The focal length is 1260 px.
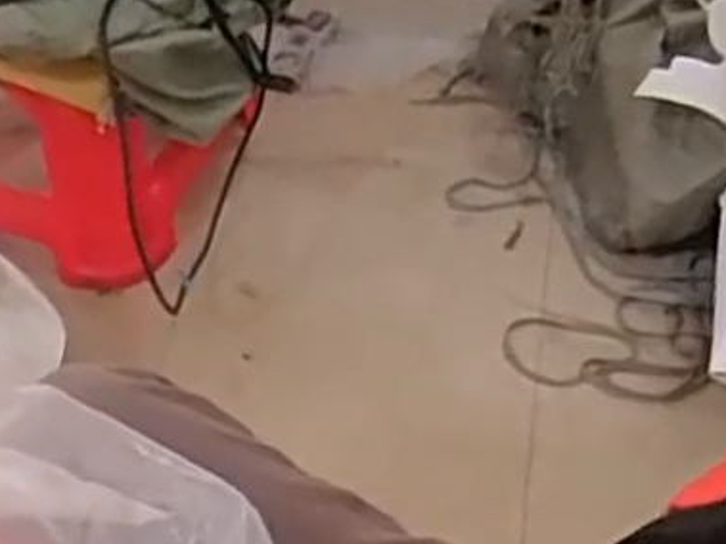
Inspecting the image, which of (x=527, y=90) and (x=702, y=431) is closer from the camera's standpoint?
(x=702, y=431)

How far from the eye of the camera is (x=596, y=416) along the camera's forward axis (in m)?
1.056

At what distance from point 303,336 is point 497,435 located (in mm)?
183

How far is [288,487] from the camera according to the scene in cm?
45.3

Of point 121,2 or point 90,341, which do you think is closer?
point 121,2

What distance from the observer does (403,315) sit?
1.111 metres

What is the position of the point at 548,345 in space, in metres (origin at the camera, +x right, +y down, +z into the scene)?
(0.157, 0.063, 1.101)

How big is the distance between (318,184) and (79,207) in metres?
0.270

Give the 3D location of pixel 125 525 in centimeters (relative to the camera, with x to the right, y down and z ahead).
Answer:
(-6.7, 7.2, 35.2)

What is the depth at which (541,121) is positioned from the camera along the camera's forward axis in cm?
126.7

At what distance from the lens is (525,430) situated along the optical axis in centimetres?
103.7

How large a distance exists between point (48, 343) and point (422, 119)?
1.688ft

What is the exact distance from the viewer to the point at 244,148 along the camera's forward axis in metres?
1.235

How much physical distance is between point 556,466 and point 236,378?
0.871 ft

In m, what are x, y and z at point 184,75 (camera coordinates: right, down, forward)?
(-0.135, -0.149, 0.946)

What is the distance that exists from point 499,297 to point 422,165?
19.6 centimetres

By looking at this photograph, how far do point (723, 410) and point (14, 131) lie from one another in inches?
28.40

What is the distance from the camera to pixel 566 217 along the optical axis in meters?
1.204

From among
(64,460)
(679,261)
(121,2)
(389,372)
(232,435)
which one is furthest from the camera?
(679,261)

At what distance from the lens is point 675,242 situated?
3.844 ft

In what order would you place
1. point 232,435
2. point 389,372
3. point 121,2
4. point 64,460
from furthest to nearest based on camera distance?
point 389,372, point 121,2, point 232,435, point 64,460

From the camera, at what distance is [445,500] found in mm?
957

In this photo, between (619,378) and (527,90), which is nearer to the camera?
(619,378)
